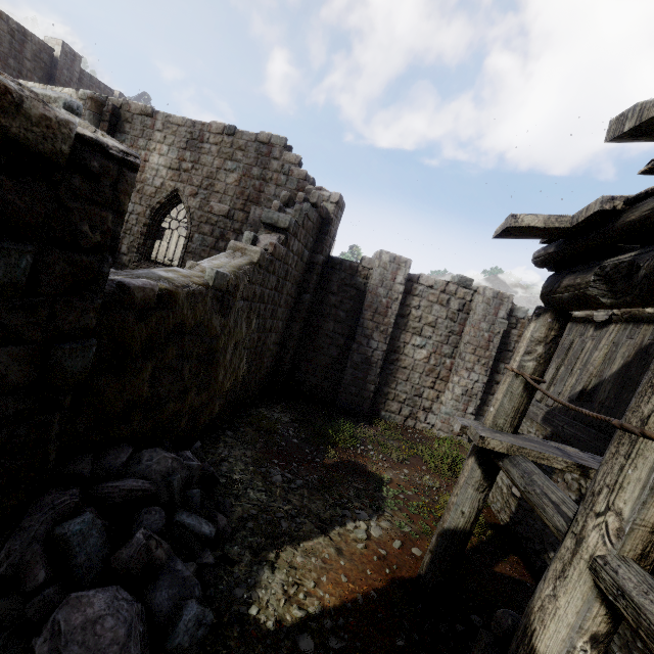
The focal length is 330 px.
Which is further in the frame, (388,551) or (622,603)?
(388,551)

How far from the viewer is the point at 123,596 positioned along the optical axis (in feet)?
10.1

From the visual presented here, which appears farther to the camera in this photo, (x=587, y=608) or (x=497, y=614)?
(x=497, y=614)

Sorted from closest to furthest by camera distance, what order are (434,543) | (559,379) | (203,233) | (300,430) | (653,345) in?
(434,543) → (653,345) → (559,379) → (300,430) → (203,233)

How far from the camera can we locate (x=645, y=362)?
523 centimetres

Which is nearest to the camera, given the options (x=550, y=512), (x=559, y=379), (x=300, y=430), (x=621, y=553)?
(x=621, y=553)

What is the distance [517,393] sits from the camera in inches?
170

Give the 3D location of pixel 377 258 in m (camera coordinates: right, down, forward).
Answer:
(1.90, -2.60, 12.31)

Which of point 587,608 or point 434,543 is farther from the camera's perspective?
point 434,543

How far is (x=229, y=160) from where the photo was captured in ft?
40.1

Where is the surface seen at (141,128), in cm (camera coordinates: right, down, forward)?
(-731, -783, 1288)

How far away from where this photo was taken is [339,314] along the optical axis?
12844 mm

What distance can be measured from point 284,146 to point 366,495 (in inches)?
453

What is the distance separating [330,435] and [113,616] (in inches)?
273

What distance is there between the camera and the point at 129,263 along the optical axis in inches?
515

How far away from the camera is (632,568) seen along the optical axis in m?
2.01

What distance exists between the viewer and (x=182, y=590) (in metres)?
3.53

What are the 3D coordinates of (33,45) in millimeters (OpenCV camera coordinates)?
(-16368, -15685, 18219)

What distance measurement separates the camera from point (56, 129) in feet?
8.02

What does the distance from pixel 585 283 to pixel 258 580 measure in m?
5.23

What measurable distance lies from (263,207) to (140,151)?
5682 millimetres

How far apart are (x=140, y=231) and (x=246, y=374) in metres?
8.11

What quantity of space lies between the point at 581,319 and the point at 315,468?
6825 mm
